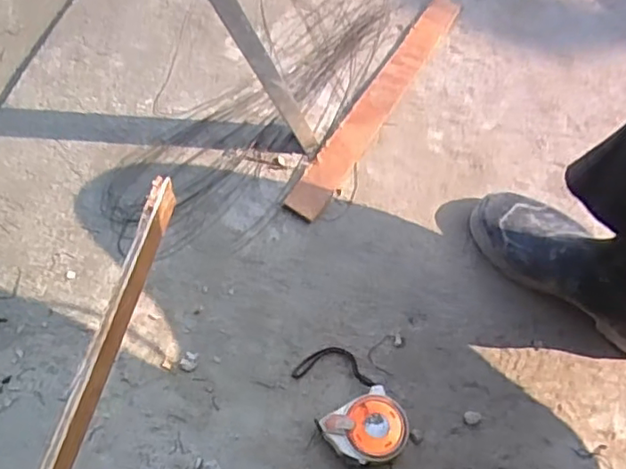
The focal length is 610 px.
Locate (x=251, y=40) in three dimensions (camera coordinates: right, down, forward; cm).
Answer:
(-5.3, -16.6, 52.4)

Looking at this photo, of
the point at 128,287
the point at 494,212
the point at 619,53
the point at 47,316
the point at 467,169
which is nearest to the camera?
the point at 128,287

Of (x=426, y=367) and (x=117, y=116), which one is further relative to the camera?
(x=117, y=116)

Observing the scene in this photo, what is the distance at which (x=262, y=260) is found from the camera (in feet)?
2.192

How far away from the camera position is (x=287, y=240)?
0.679 m

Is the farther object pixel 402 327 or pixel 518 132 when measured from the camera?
pixel 518 132

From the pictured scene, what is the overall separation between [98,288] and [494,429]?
435 millimetres

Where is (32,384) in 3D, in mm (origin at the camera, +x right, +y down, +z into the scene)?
(-279, 149, 582)

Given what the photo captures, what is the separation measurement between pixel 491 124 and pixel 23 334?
0.595m

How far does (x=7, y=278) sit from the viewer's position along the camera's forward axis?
0.621 metres

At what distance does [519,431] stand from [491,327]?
0.110 metres

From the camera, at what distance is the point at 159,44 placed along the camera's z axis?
2.550 ft

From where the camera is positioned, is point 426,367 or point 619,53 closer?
point 426,367

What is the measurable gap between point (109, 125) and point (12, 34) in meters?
0.220

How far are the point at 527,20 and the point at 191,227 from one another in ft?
1.777

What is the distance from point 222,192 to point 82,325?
21.3 centimetres

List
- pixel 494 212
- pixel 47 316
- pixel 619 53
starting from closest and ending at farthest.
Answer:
pixel 47 316 < pixel 494 212 < pixel 619 53

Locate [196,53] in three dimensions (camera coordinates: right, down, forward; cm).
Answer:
(-15.0, -23.0, 77.5)

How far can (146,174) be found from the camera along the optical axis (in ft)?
2.261

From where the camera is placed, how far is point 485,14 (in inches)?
33.44

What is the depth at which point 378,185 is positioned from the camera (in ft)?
2.371

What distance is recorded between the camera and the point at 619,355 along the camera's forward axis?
661mm

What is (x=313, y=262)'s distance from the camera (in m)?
0.672
